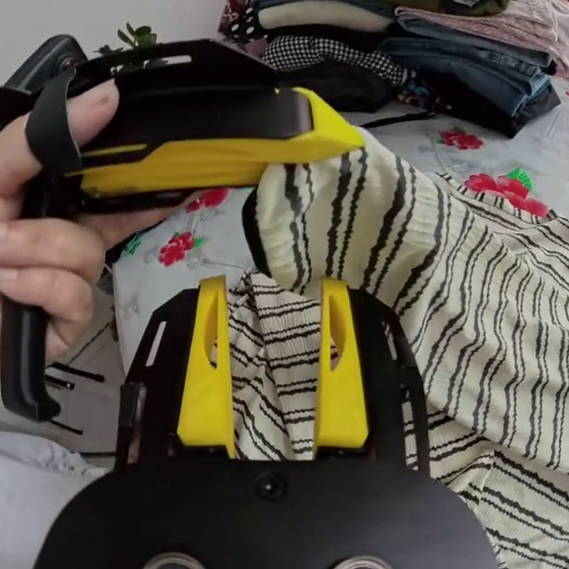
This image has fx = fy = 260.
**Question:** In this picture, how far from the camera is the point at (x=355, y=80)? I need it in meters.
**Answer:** 0.604 meters.

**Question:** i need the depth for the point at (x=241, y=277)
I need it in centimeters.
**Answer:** 44.6 centimeters.

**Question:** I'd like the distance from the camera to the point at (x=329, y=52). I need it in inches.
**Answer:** 22.3 inches.

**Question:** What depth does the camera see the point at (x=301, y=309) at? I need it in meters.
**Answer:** 0.370 meters.

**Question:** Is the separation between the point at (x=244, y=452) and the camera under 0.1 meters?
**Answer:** No.

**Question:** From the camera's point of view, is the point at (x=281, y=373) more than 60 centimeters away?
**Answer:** No.

